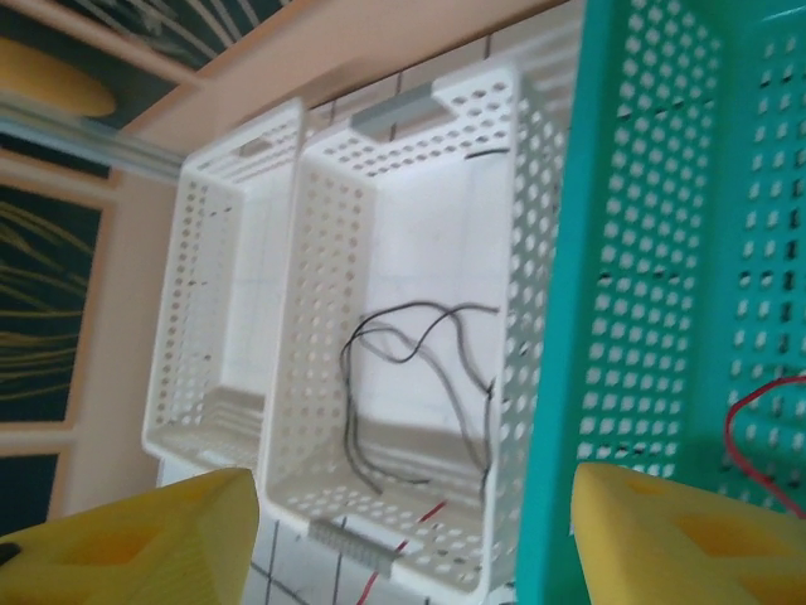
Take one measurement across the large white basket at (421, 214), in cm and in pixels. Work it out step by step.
Real size ~ 29.7 cm
Edge pixels: (379, 571), (441, 78)
Size in the image = sqrt((441 - 379)**2 + (571 - 78)**2) = 497 px
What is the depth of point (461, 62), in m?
0.411
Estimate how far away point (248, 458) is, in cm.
49.2
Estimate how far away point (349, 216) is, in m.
0.438
